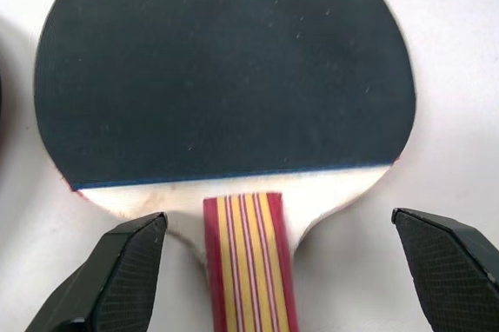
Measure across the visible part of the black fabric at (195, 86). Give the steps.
Physical size ≈ 15.8 cm
Edge pixels: (36, 86), (413, 86)
Size in the image = 413 − 36 = 377 px
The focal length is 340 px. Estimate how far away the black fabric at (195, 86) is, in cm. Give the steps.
Distance = focal length × physical size ÷ size in the image = 340 × 15.8 ÷ 377 = 14.2 cm
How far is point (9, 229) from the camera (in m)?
0.128
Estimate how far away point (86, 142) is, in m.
0.126
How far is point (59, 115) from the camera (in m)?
0.129
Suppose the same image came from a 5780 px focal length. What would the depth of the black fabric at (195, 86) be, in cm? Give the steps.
Distance = focal length × physical size ÷ size in the image = 5780 × 15.8 ÷ 377 = 242.2 cm
